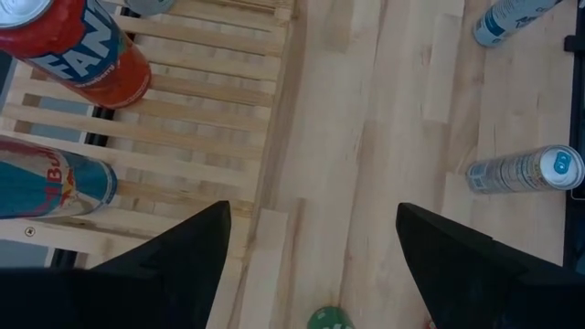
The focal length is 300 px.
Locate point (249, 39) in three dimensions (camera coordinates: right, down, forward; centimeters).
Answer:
(-4.6, -12.9, 29.7)

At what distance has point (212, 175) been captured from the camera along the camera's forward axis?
278 mm

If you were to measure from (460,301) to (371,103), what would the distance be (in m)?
0.426

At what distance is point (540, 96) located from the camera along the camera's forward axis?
0.484m

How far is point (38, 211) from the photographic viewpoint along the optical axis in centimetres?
19.5

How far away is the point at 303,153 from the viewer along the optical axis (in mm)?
456

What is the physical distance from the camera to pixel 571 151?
33.2 centimetres

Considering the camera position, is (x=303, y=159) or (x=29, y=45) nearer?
(x=29, y=45)

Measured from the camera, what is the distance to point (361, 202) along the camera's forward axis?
1.477 ft

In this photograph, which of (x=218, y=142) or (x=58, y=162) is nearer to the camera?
(x=58, y=162)

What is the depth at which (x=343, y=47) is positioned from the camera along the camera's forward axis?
0.481 meters

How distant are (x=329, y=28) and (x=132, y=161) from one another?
36.9 cm

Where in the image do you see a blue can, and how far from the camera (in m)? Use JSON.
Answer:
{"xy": [55, 186], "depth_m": 0.196}

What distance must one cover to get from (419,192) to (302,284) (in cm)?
22.6

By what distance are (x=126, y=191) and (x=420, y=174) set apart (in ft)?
1.304

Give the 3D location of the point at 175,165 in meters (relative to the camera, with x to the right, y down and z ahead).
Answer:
(-0.112, -0.002, 0.278)

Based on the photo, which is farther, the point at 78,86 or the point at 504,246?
the point at 78,86

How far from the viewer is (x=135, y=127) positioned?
0.281 meters
